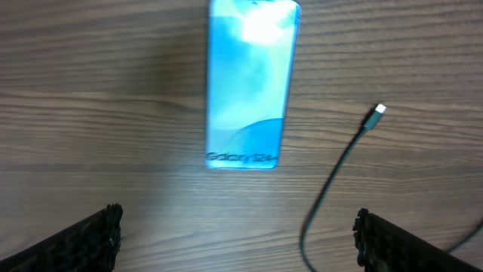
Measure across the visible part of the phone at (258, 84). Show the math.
Physical span ≈ 7.5 cm
Edges: (207, 83), (289, 85)
Span in pixels = √((289 - 207)² + (85 - 83)²) = 82 px
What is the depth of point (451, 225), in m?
0.324
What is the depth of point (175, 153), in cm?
25.1
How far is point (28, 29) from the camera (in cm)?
19.8
